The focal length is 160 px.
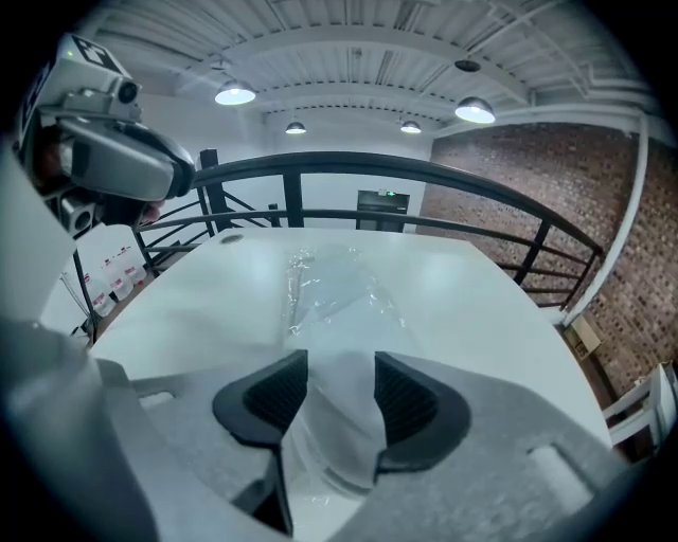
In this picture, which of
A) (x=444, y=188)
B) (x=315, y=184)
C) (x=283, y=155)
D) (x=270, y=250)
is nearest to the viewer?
(x=270, y=250)

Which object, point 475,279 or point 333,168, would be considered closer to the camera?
point 475,279

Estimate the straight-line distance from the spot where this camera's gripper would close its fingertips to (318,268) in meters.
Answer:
0.187

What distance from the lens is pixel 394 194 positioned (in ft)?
19.339

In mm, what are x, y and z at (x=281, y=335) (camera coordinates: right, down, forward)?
(-68, 73, 172)

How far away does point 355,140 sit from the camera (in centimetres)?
462.2

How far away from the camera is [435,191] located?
4815 millimetres

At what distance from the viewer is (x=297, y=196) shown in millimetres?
586

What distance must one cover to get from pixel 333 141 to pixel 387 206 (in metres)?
3.259

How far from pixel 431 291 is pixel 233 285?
330 millimetres

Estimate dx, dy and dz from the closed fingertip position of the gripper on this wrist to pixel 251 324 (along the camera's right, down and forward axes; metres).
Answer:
(-0.103, 0.012, 0.073)

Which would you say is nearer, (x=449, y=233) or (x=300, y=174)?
(x=300, y=174)

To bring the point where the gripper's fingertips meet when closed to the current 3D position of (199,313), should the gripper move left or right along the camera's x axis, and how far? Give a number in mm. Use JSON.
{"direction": "left", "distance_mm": 191}

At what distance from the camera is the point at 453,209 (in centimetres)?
382.6

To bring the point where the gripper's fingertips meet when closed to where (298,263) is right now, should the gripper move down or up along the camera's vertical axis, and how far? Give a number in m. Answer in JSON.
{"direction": "up", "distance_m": 0.070}

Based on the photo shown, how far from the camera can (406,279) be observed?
0.270m

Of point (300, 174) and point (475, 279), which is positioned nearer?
point (475, 279)

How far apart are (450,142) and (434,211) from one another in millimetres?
2362

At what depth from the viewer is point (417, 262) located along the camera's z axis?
0.317 meters

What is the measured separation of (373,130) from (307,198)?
343.8 centimetres

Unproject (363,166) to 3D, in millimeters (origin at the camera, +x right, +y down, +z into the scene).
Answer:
(85, -376, 507)

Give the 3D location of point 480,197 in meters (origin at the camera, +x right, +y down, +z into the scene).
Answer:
(3.191, -1.702, 2.745)

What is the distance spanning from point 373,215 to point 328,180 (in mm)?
5819

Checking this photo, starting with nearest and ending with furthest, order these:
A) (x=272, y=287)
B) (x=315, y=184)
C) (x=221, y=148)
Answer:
(x=272, y=287), (x=221, y=148), (x=315, y=184)

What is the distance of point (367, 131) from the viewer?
14.561 feet

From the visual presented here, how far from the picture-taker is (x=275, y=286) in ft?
0.784

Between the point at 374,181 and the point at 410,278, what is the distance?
6.403 m
